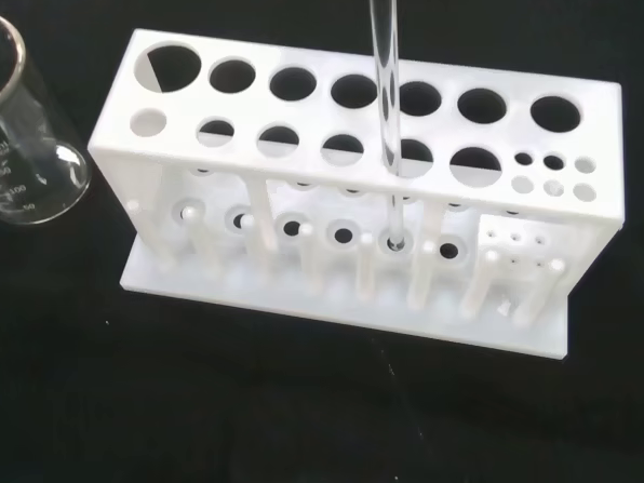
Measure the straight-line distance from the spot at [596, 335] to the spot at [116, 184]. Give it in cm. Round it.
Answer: Straight line: 25 cm.
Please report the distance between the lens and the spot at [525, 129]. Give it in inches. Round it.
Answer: Around 11 in.
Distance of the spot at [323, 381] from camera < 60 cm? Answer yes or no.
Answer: Yes.
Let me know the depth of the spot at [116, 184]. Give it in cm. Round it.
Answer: Somewhere near 31 cm.
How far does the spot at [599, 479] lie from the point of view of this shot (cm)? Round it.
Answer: Approximately 30 cm.
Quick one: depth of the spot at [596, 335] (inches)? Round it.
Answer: 13 in or so.
